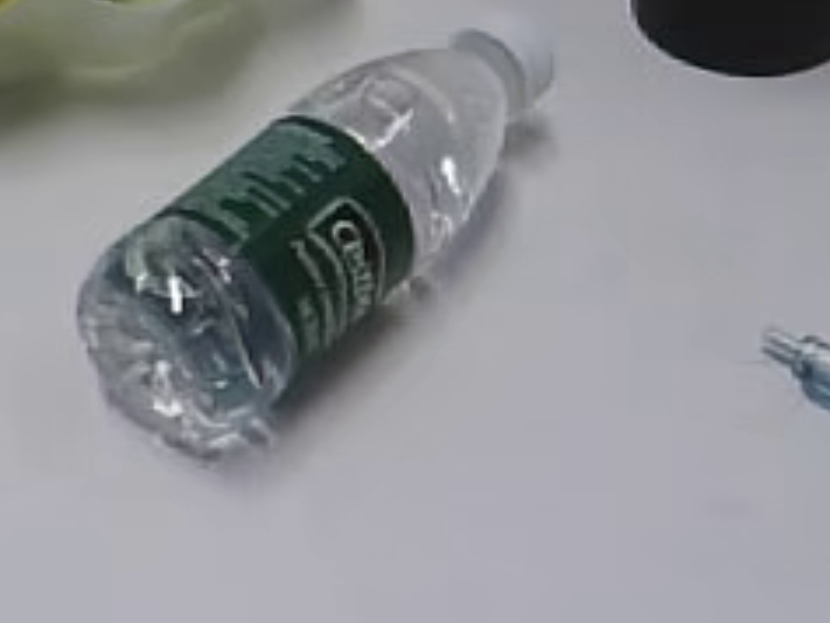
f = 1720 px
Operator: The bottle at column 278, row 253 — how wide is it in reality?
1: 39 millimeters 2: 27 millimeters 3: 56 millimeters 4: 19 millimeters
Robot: 3: 56 millimeters
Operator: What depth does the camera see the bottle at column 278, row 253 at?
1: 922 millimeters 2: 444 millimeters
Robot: 2: 444 millimeters
